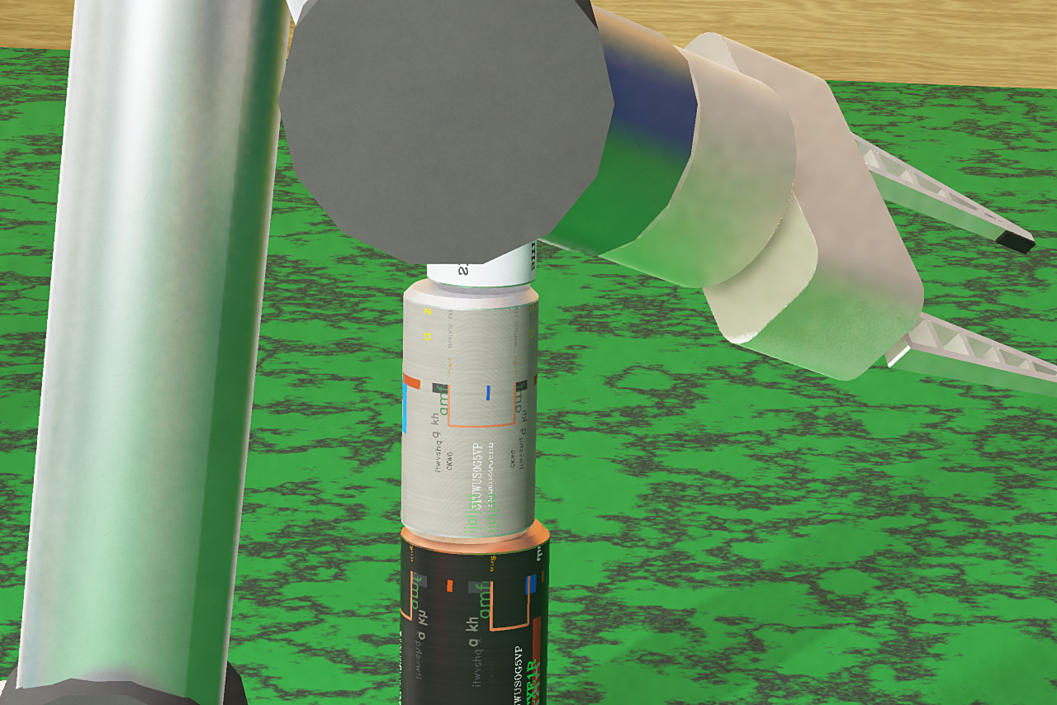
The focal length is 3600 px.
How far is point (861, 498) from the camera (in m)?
2.43
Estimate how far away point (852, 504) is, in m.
2.41
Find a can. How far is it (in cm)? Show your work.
Position in the image: (469, 414)
Endpoints: (466, 543), (471, 295)
Size in the image = √((471 - 466)² + (543 - 295)²) = 248 px
True size ≈ 12.2 cm
Depth = focal length × true size / size in the image = 3600 × 12.2 / 248 = 177.1 cm
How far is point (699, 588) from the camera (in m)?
2.21
